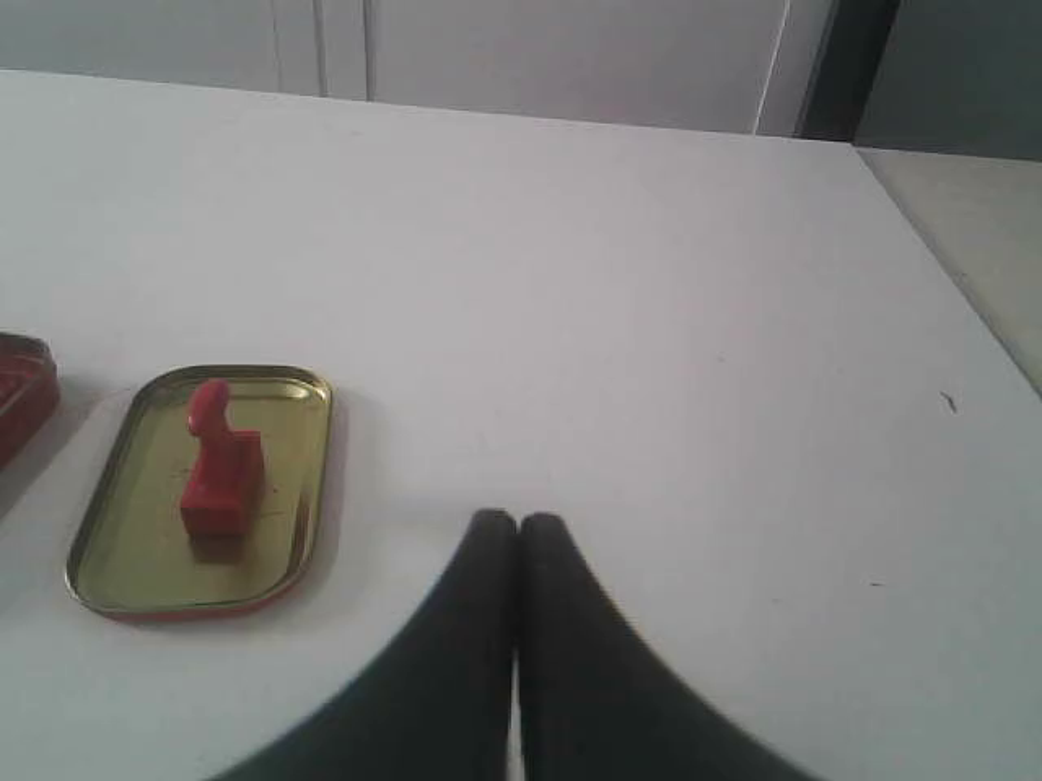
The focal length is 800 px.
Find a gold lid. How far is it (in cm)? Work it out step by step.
Pixel: (139, 562)
Edges: (100, 478), (320, 507)
Apparent span = √((320 - 100)² + (507 - 478)²) = 222 px
Physical span ≈ 9.4 cm
Depth = focal length · physical span / apparent span = 800 · 9.4 / 222 = 33.9 cm
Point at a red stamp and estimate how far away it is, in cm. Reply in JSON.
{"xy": [212, 472], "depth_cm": 31.9}
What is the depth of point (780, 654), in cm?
29.7
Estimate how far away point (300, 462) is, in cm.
35.4
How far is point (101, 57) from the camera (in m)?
0.75
